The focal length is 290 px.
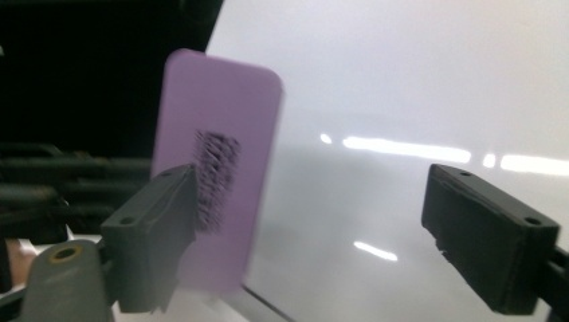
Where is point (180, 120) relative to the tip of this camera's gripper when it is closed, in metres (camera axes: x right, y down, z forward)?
(-0.055, -0.025, 0.017)

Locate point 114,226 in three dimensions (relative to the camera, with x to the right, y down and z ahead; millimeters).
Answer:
(-37, 14, 63)

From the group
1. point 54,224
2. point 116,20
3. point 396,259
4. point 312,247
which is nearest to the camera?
point 54,224

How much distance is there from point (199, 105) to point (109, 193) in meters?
0.054

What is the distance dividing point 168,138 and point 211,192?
1.23 inches

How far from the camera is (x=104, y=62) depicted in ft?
3.418

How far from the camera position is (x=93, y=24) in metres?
1.002

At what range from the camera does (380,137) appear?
0.178 m

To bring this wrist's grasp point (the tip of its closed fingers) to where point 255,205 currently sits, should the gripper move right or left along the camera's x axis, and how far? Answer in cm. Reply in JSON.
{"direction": "left", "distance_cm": 2.2}

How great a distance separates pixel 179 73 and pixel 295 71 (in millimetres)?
123

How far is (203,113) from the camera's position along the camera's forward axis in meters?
0.126

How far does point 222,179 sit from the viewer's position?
0.128 meters

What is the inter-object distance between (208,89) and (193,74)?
0.037ft

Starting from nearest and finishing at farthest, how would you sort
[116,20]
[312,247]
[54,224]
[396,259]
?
[54,224] < [396,259] < [312,247] < [116,20]

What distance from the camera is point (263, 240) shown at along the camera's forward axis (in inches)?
8.19

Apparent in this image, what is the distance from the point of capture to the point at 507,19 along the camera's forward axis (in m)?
0.157

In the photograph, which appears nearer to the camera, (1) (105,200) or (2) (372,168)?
(1) (105,200)

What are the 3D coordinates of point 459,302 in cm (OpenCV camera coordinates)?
(8.2, 6.6, 13.4)

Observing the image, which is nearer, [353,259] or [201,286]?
[201,286]

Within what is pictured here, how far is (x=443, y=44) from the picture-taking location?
172 millimetres

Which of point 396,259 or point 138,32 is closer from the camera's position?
point 396,259

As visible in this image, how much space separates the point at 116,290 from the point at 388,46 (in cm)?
19.8

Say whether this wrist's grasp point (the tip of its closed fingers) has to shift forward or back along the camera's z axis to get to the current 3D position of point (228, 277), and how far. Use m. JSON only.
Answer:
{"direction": "forward", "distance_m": 0.024}

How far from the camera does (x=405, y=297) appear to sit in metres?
0.147

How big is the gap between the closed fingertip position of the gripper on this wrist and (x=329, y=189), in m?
0.080

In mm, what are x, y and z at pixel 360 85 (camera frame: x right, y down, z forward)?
(52, -51, 197)

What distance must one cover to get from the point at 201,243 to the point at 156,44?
51.12 inches
